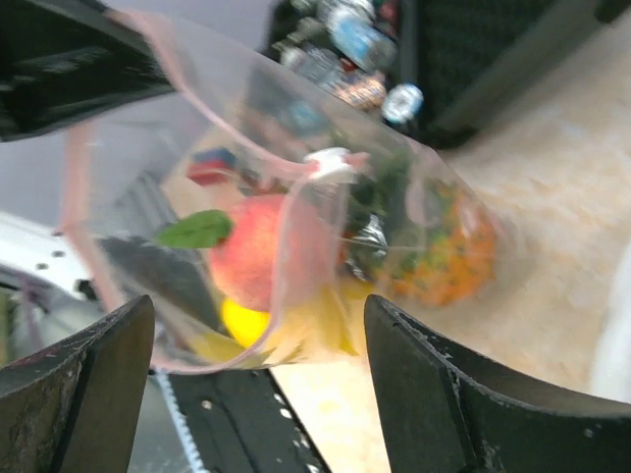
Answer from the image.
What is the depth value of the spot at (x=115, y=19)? 17.2 cm.
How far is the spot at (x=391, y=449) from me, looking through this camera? 11.8 cm.
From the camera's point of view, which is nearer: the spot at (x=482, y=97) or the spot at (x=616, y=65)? The spot at (x=482, y=97).
